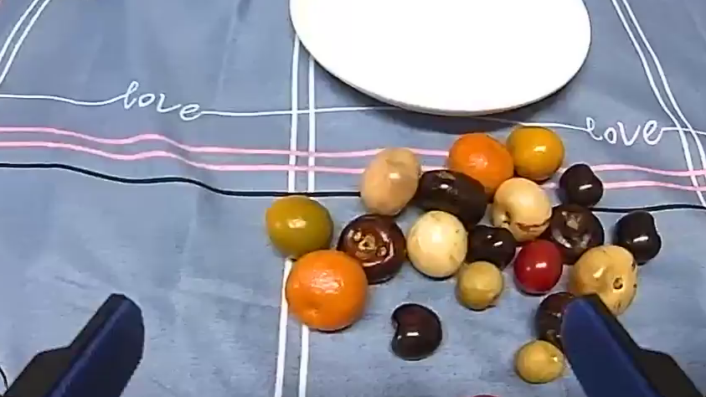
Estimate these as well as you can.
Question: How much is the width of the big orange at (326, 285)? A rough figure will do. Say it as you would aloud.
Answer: four centimetres

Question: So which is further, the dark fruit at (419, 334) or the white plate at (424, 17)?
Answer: the white plate

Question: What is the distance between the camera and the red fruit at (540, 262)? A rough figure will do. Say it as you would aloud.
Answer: twenty-nine centimetres

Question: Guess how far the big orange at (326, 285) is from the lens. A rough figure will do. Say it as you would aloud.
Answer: twenty-seven centimetres

